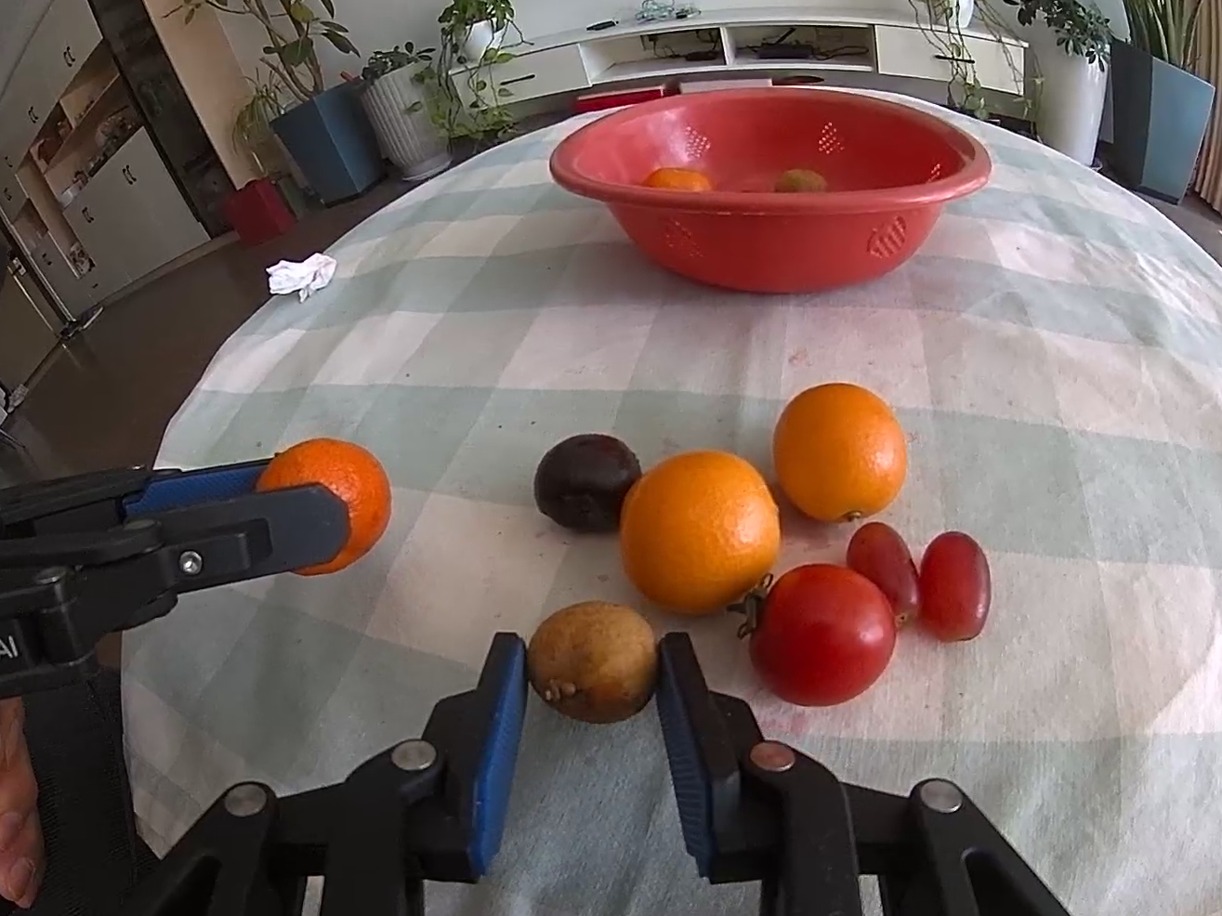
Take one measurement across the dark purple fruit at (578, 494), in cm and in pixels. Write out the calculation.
Real size: about 2.8 cm
Edges: (564, 527), (605, 435)
Size in pixels = sqrt((605 - 564)^2 + (527 - 435)^2) = 101 px
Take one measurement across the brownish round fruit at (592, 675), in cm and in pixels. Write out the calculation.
Real size: about 2.6 cm
Edges: (592, 600), (592, 723)
Size in pixels = 723 - 600 = 123 px
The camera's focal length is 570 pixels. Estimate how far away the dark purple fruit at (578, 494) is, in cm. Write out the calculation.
Depth = focal length * real size / size in pixels = 570 * 2.8 / 101 = 15.8 cm
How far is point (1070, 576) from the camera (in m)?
0.115
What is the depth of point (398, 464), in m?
0.204
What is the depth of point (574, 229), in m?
0.291
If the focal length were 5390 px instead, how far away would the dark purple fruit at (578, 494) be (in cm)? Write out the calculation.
Depth = focal length * real size / size in pixels = 5390 * 2.8 / 101 = 149.4 cm
